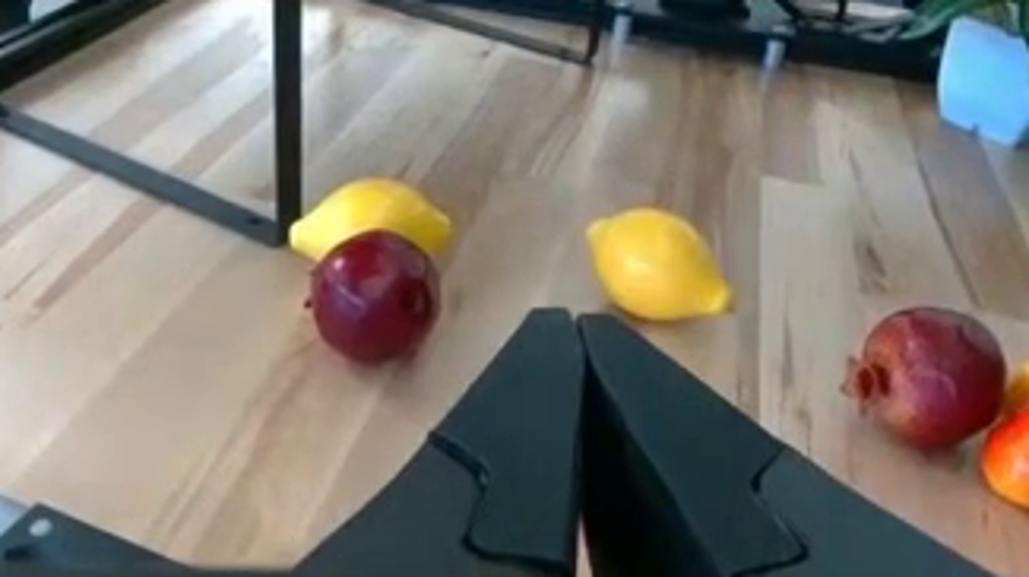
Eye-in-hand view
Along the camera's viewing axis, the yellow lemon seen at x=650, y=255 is 41 centimeters out.
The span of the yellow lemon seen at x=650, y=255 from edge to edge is 5 centimeters.
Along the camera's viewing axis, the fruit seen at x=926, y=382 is 35 centimeters out.
